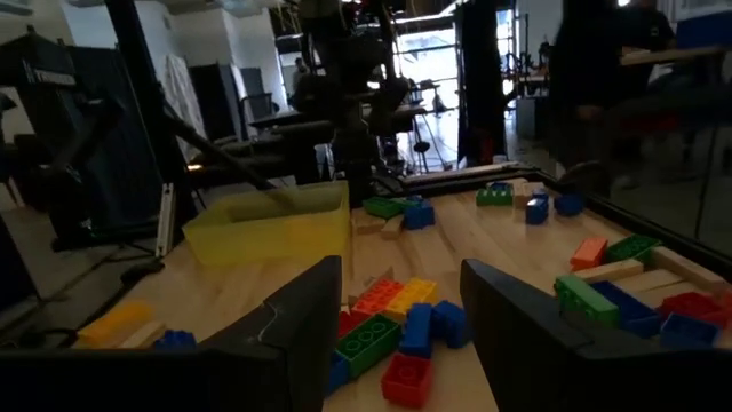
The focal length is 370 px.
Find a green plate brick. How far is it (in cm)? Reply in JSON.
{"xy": [370, 342], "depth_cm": 33.5}
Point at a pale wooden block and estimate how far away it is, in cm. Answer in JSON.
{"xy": [621, 269], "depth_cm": 38.5}
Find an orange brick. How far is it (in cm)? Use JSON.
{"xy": [590, 251], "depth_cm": 41.3}
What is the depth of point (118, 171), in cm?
307.0
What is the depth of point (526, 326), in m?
0.07
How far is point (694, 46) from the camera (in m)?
2.68
